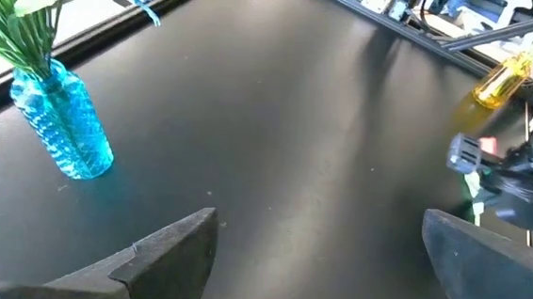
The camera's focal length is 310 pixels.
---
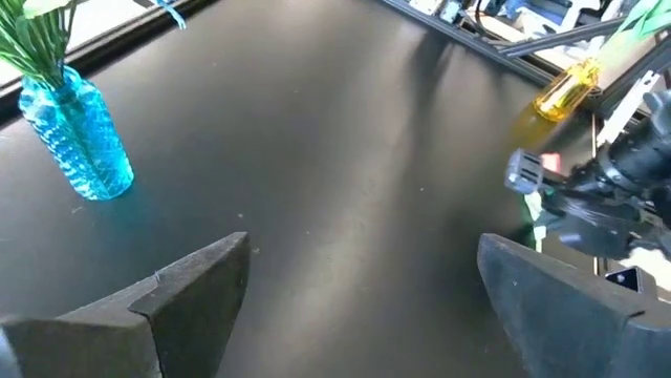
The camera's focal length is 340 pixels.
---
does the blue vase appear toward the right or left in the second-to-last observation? left
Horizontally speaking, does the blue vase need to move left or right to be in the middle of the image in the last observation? right
